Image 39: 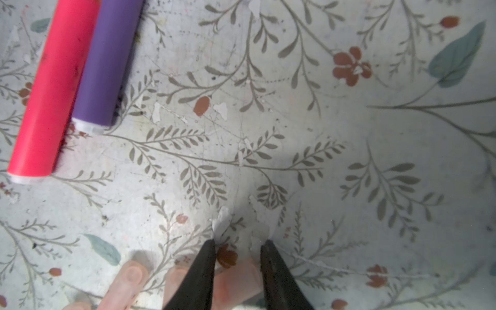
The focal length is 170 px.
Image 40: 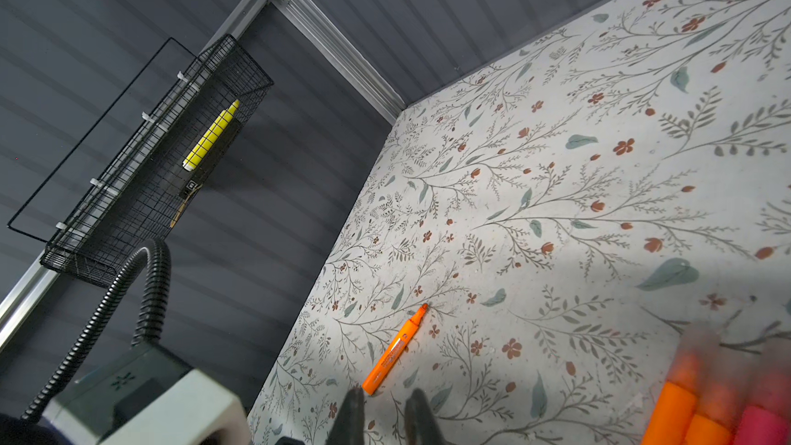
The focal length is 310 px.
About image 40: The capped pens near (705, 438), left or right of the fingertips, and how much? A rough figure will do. 163 mm to the right
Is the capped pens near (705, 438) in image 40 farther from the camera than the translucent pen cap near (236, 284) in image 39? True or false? True
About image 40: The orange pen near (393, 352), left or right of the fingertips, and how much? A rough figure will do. 10 mm to the right
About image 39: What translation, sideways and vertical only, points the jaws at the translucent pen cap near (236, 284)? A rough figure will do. 1 mm to the left, then 19 mm down
